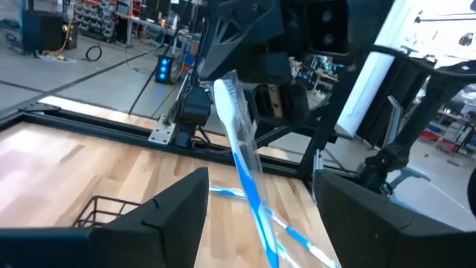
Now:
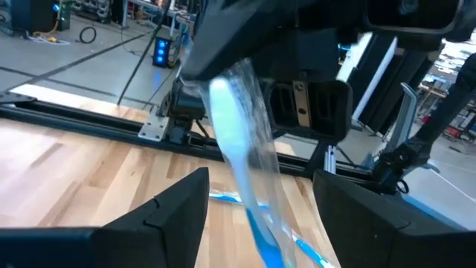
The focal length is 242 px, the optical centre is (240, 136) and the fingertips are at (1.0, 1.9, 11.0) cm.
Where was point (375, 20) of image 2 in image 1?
[316, 47]
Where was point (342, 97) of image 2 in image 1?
[300, 95]
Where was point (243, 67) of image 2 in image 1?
[232, 74]
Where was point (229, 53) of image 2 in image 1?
[224, 66]
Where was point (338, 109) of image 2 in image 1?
[298, 103]
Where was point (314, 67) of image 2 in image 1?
[277, 74]
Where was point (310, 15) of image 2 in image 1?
[274, 43]
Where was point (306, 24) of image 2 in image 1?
[272, 48]
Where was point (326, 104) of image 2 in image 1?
[292, 100]
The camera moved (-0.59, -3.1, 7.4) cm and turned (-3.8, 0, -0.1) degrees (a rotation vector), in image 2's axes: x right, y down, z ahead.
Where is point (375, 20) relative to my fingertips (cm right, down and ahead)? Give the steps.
Same point in image 1: (316, 47)
Lens distortion: small
Corrected for the turn = (316, 47) rotated by (3.8, 0, 0.1) degrees = (318, 28)
Parallax in x = 318 − 375 = -57 px
Pixels from centre = 318 − 240 = 78 px
Depth = (focal length × move right − pixels from centre × move ahead) / parallax = (242 × (-0.59) − 78 × 7.4) / (-57) = (-142.78 − 577.2) / (-57) = -719.98 / (-57) = 12.6 cm
Right of the camera = (x − centre x) × depth / focal length = (375 − 240) × 12.6 / 242 = 7.0 cm
Down from the camera = (y − centre y) × depth / focal length = (20 − 136) × 12.6 / 242 = -6.0 cm
Offset = (right, down, depth) − fingertips = (7.0, -6.0, 12.6) − (1.0, 1.9, 11.0) = (6.0, -7.9, 1.6) cm
Is that point where the fingertips would close? no
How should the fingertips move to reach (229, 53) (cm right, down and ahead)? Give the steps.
Same point in image 1: (224, 66)
Lens distortion: small
Corrected for the turn = (224, 66) rotated by (3.8, 0, 0.1) degrees = (224, 48)
Parallax in x = 224 − 229 = -5 px, too small to triangulate
Estimated depth ≈ 9.0 cm
Right of the camera = (x − centre x) × depth / focal length = (229 − 240) × 9.0 / 242 = -0.4 cm
Down from the camera = (y − centre y) × depth / focal length = (53 − 136) × 9.0 / 242 = -3.1 cm
Offset = (right, down, depth) − fingertips = (-0.4, -3.1, 9.0) − (1.0, 1.9, 11.0) = (-1.4, -5.0, -2.0) cm
Is that point where the fingertips would close? no
